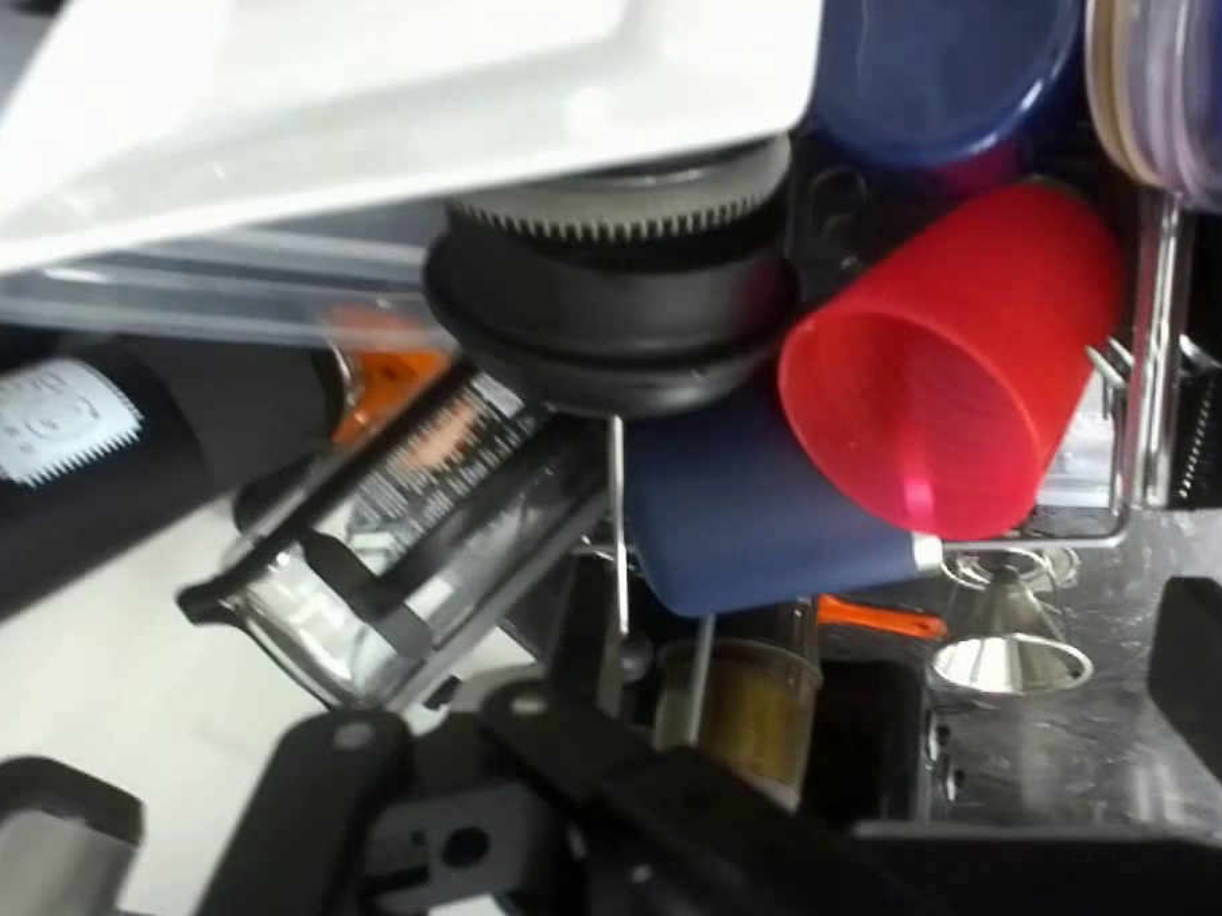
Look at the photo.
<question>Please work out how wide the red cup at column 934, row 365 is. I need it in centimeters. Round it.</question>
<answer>7 cm</answer>
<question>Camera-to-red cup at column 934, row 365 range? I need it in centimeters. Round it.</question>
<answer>29 cm</answer>
